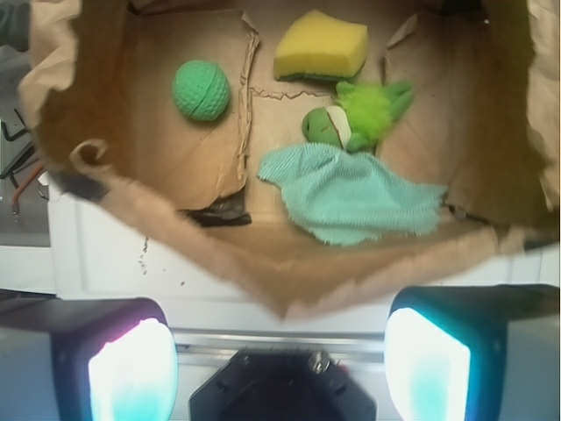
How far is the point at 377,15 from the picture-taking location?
21.9 cm

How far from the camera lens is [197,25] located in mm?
233

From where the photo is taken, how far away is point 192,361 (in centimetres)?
24.8

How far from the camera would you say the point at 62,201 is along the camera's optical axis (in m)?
0.26

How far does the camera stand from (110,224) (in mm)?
254

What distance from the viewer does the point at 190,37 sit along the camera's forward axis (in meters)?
0.23

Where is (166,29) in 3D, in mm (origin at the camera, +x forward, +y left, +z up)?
(232, 84, 155)

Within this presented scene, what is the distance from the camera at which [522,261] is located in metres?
0.23

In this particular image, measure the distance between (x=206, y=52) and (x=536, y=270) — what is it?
0.34 metres

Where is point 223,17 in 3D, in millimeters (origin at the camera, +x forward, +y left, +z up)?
(232, 36, 164)

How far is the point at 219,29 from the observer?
9.17 inches

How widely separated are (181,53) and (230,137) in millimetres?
80

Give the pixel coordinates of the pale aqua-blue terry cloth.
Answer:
[355, 197]
